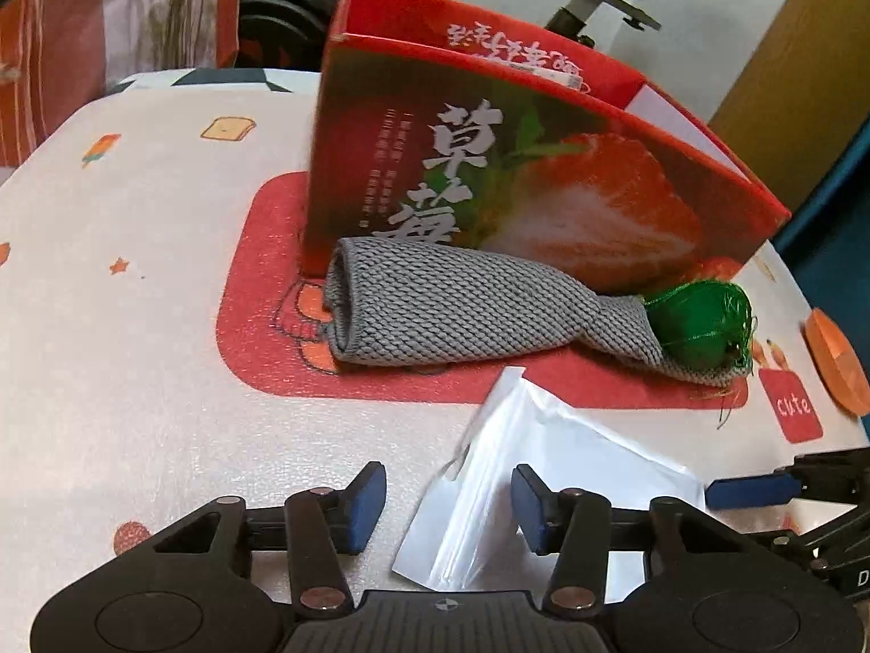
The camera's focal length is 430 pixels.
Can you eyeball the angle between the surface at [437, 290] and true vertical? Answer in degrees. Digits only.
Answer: 63
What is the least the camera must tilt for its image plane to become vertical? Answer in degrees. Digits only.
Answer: 48
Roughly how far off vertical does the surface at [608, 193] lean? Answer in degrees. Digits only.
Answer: 1
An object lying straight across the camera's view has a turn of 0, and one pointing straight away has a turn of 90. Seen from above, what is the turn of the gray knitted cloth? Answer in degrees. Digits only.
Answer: 6
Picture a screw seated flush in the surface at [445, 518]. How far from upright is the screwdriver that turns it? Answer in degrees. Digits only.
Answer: 6
